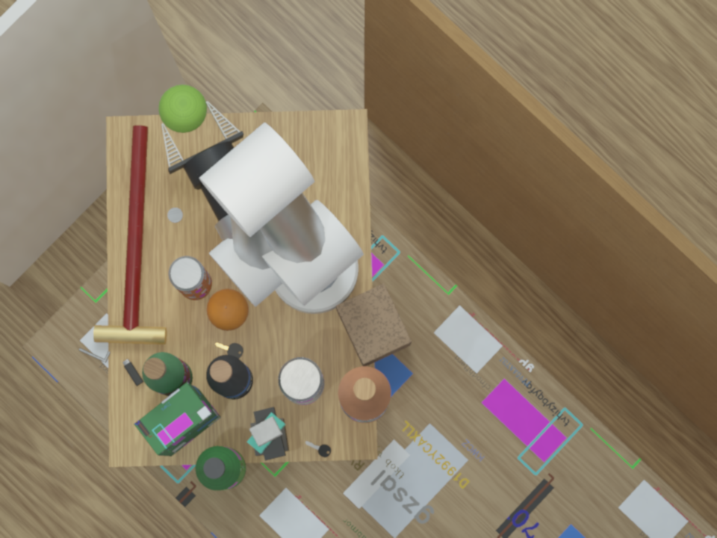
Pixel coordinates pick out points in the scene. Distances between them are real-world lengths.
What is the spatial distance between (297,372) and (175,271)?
0.771 feet

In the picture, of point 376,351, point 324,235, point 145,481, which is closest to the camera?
point 324,235

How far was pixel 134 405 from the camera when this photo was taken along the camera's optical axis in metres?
2.44

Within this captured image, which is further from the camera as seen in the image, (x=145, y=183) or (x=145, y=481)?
(x=145, y=481)

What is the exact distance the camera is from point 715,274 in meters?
2.31

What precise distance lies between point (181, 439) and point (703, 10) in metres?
1.72

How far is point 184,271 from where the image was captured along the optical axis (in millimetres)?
2332

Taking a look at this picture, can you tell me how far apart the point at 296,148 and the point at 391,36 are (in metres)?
0.29

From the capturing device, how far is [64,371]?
8.035ft

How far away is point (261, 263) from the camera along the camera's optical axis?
7.394ft

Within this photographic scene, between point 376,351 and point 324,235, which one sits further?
point 376,351

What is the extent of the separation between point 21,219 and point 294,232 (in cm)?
106.7

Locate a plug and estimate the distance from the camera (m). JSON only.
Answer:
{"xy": [132, 372], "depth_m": 2.437}

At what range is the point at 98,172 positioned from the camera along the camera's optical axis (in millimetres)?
3243

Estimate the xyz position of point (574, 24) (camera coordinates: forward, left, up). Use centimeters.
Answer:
(343.2, -47.1, 53.3)

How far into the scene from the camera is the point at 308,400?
2.32 m

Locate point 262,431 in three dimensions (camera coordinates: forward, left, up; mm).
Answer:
(2297, 140, -237)

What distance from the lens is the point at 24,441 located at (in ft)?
10.90
